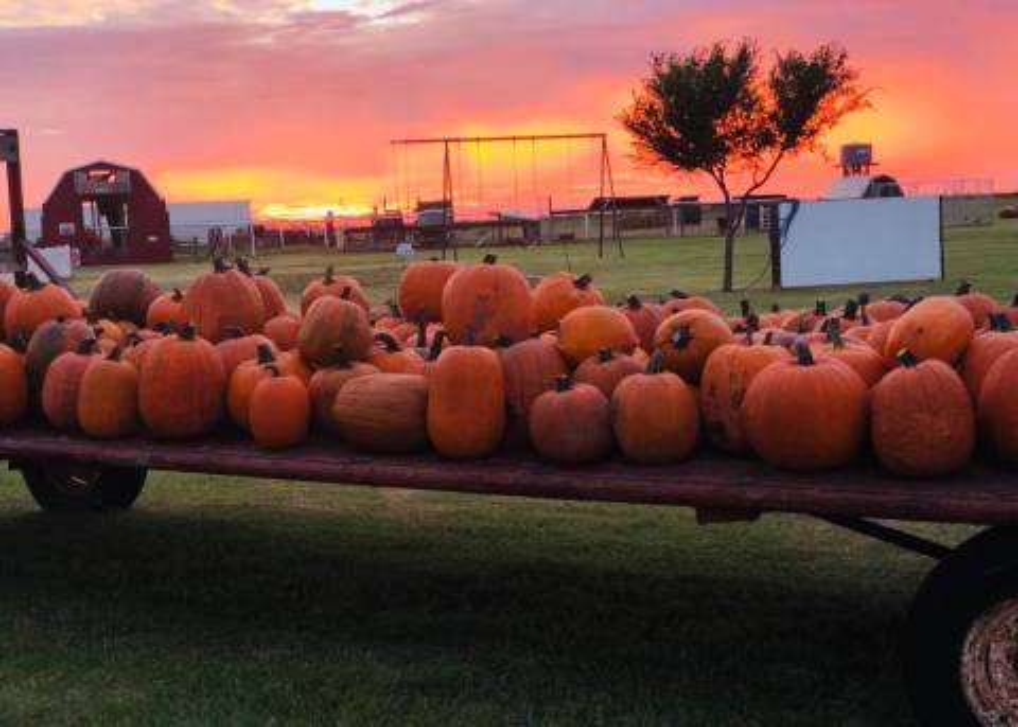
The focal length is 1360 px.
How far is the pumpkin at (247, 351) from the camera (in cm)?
518.0
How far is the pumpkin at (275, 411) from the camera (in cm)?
470.7
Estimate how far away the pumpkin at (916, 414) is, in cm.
372.1
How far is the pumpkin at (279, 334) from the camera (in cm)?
571.9
